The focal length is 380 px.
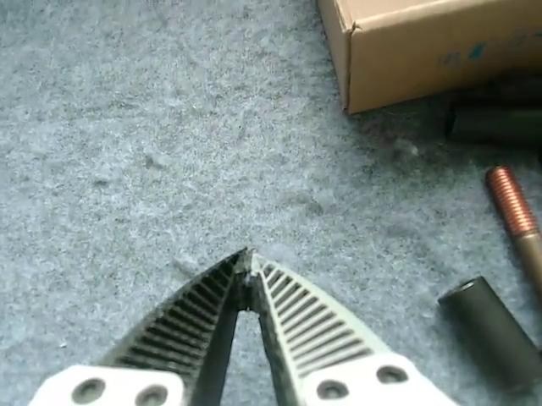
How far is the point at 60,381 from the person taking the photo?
0.240 ft

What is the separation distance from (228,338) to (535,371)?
96 millimetres

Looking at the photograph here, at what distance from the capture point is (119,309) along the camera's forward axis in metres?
0.170

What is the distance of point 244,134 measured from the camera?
7.19 inches

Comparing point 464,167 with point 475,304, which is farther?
point 464,167

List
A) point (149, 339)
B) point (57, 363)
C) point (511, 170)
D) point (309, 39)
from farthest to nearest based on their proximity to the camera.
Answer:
1. point (309, 39)
2. point (57, 363)
3. point (511, 170)
4. point (149, 339)

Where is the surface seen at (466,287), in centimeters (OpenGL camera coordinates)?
(6.6, -2.8, -12.9)

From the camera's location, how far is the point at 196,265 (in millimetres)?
168

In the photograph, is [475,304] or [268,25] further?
[268,25]

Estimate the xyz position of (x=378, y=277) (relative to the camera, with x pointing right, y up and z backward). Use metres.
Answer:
(0.042, -0.029, -0.150)

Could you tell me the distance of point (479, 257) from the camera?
0.144 meters

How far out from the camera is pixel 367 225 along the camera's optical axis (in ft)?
0.515

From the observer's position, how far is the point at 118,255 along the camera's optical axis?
178mm

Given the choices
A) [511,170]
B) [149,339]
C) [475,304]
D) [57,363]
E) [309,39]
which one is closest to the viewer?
[149,339]

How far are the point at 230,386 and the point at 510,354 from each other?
0.324ft

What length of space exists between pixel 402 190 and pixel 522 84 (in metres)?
0.067

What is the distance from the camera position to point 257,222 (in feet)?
0.550

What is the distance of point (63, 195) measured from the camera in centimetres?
19.6

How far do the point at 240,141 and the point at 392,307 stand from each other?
0.324 ft

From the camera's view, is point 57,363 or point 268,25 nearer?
point 57,363

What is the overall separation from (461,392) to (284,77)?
15.1cm

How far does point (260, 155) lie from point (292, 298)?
0.087 m

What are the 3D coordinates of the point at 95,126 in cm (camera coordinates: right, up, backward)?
(-9.4, 4.1, -20.4)
